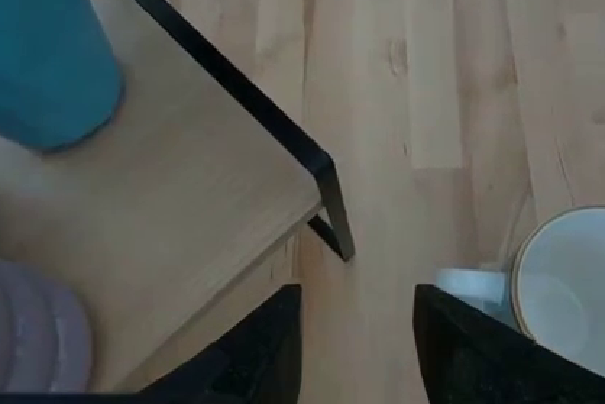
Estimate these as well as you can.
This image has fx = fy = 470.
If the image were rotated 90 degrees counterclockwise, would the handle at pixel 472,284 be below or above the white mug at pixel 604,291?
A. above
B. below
B

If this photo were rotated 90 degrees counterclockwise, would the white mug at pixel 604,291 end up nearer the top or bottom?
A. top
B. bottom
A

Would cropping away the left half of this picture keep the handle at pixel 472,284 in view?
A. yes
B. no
A

